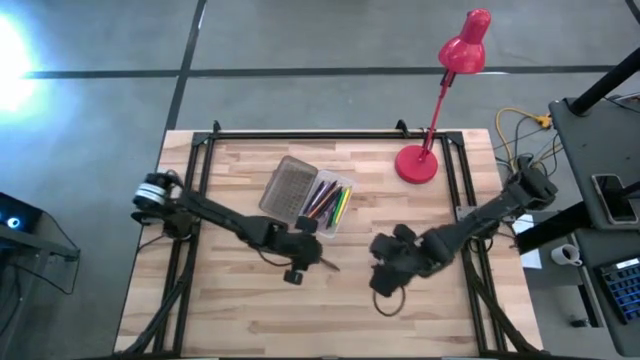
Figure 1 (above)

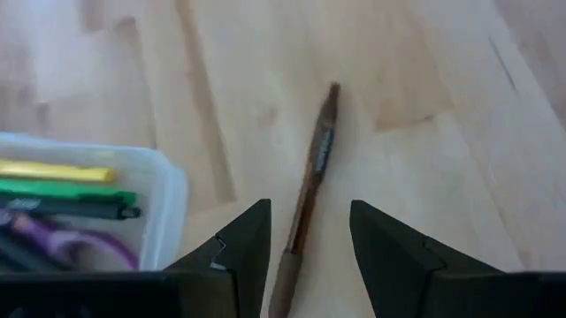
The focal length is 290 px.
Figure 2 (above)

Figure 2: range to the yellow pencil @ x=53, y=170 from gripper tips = 177 mm
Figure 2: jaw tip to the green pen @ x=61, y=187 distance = 169 mm
